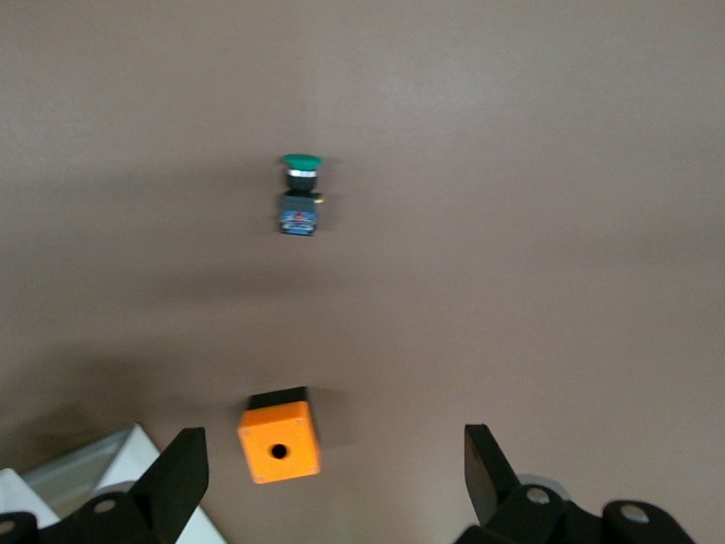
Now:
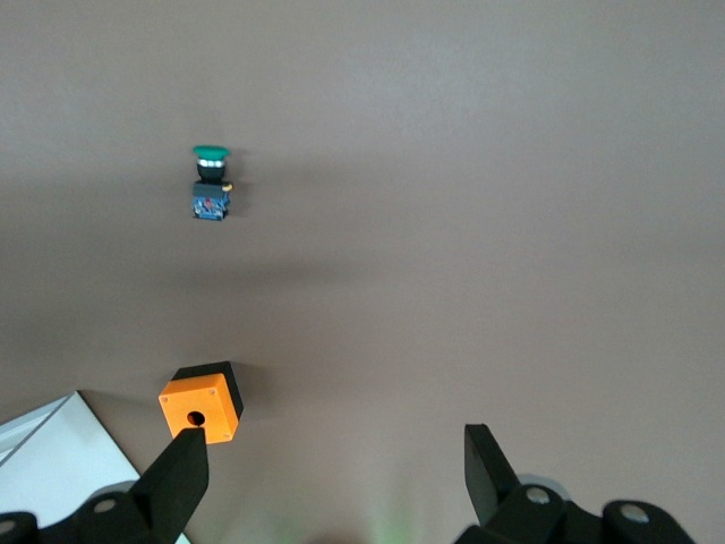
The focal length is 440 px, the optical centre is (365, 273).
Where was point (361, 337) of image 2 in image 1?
[450, 357]
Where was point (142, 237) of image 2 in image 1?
[218, 255]
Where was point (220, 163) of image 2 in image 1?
[313, 174]
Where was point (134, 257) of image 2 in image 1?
[208, 277]
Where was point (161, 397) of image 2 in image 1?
[241, 430]
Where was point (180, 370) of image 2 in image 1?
[253, 397]
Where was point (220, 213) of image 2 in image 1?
[310, 228]
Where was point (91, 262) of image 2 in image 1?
[160, 283]
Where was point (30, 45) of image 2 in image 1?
[106, 47]
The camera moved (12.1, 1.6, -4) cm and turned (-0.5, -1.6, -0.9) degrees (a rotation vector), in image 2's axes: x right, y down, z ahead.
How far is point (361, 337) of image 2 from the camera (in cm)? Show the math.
Same point in image 1: (450, 357)
Lens distortion: small
Corrected for the turn = (450, 357) rotated by (0.5, 1.6, 0.9) degrees = (461, 355)
Parallax in x = 461 - 361 = 100 px
Pixels from centre = 461 - 365 = 96 px
Depth = (focal length * move right - pixels from centre * move ahead) / parallax = (440 * 12.1 - 96 * (-4)) / 100 = (5324 - (-384)) / 100 = 5708 / 100 = 57.1 cm
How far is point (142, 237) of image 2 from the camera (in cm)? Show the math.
Same point in image 1: (218, 255)
Lens distortion: small
Corrected for the turn = (218, 255) rotated by (0.5, 1.6, 0.9) degrees = (232, 249)
Parallax in x = 232 - 142 = 90 px
Pixels from centre = 232 - 365 = -133 px
Depth = (focal length * move right - pixels from centre * move ahead) / parallax = (440 * 12.1 - (-133) * (-4)) / 90 = (5324 - 532) / 90 = 4792 / 90 = 53.2 cm
